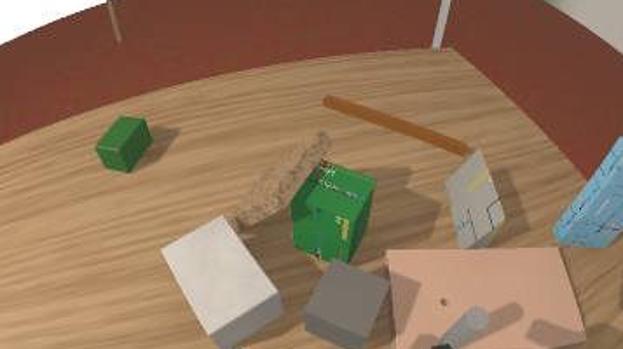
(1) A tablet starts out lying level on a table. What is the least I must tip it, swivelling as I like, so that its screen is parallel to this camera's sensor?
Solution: Approximately 43°
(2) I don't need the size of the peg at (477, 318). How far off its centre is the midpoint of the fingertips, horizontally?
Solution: Approximately 0.09 m
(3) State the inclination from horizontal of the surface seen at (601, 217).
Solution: Approximately 90°
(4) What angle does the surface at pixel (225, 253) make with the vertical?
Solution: Approximately 90°
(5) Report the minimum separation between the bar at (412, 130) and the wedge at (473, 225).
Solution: Approximately 0.04 m
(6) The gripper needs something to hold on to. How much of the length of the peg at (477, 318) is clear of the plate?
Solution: Approximately 0.05 m
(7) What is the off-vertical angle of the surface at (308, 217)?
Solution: Approximately 0°
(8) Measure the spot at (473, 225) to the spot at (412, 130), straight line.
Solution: Approximately 0.13 m
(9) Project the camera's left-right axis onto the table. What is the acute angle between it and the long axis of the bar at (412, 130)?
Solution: Approximately 29°
